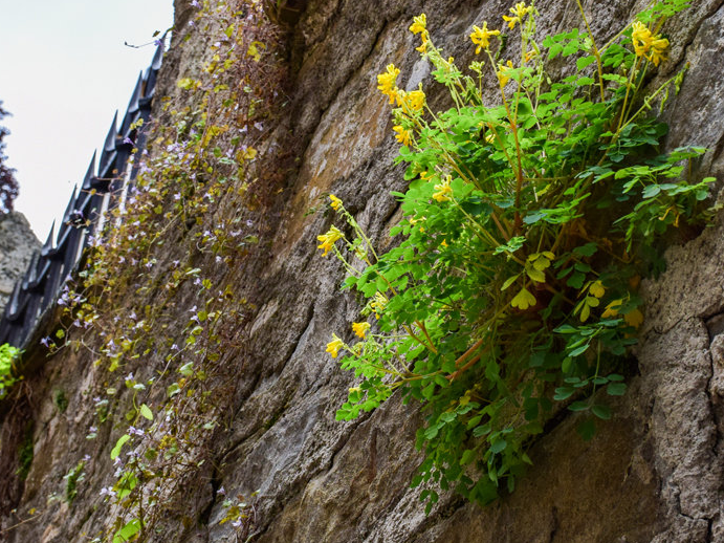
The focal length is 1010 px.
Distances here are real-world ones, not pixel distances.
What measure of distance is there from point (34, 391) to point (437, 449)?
339 centimetres

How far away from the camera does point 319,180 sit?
2948 mm

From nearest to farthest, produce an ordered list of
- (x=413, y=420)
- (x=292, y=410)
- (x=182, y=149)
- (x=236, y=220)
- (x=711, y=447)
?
(x=711, y=447) → (x=413, y=420) → (x=292, y=410) → (x=236, y=220) → (x=182, y=149)

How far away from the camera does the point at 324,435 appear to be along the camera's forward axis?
2304 mm

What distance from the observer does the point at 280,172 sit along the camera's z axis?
3.20 metres

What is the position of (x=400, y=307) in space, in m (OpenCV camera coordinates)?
(0.07, 0.06, 1.71)

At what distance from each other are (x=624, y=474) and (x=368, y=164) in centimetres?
141

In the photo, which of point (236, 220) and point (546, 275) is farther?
point (236, 220)

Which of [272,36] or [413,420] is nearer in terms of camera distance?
[413,420]

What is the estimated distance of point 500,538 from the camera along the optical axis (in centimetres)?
162

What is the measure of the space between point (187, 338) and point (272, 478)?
3.10 ft

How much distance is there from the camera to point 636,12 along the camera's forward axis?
1770 millimetres

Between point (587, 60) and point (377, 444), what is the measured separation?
0.91 metres

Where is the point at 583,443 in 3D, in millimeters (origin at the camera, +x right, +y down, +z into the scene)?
(331, 257, 1509)

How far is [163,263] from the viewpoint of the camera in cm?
383

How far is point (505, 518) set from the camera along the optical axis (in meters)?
1.62

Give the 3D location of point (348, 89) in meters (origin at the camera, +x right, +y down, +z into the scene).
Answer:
(-0.04, -0.55, 3.00)

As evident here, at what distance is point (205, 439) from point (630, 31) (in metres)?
1.74

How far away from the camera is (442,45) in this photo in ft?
8.23

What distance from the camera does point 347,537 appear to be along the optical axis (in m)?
2.07

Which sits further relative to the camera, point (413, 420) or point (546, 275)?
point (413, 420)

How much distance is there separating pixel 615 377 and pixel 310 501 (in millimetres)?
1018

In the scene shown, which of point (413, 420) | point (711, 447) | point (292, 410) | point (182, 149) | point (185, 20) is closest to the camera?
point (711, 447)
